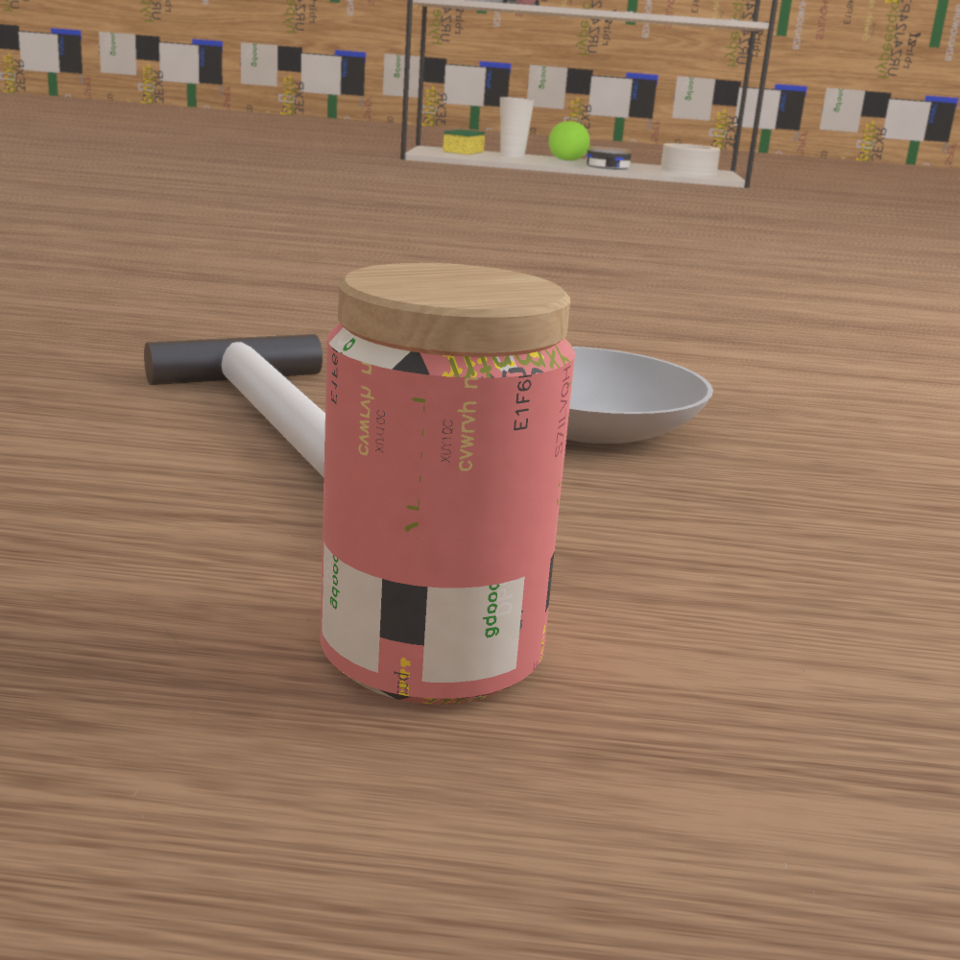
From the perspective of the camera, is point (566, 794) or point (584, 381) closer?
point (566, 794)

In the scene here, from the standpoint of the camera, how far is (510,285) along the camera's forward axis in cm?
38.0

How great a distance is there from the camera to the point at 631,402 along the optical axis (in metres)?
0.725

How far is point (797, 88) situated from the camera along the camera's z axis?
9.586ft

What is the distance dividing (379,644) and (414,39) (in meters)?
2.845

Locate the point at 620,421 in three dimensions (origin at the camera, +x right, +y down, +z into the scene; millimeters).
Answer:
(78, -32, 623)

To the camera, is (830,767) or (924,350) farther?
(924,350)

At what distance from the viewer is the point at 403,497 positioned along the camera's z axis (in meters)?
0.360

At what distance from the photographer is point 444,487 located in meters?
0.356

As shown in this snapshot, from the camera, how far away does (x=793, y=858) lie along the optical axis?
0.329m

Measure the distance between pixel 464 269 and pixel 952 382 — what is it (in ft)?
1.927

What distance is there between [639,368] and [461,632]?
39.8 cm

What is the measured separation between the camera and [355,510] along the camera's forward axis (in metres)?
0.371

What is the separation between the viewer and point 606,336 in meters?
0.920

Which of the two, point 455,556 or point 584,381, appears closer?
point 455,556

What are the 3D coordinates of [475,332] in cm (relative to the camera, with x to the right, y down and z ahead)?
(-0.1, -4.5, 34.3)

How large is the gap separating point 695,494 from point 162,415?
30.8 cm
